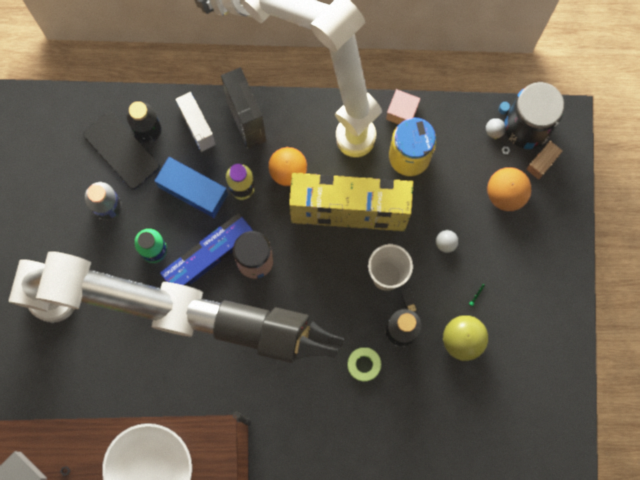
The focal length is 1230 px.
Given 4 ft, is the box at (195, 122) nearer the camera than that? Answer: no
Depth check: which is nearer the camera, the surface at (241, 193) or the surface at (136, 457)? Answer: the surface at (136, 457)
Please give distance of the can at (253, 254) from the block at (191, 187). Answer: around 0.6 ft
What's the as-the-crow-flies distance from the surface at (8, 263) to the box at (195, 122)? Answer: around 1.4 ft
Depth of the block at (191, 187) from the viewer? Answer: around 7.3 ft
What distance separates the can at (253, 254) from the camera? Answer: around 7.0 ft
